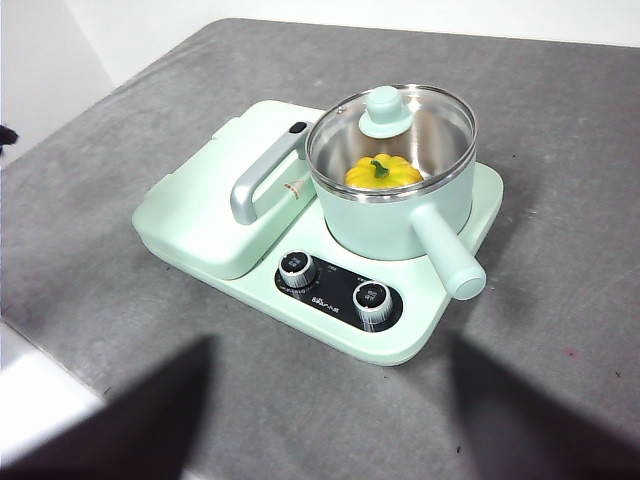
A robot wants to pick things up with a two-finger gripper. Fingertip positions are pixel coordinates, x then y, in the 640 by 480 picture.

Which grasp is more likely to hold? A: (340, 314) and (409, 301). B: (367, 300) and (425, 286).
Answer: A

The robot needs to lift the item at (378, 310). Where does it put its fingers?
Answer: [[344, 310], [403, 299]]

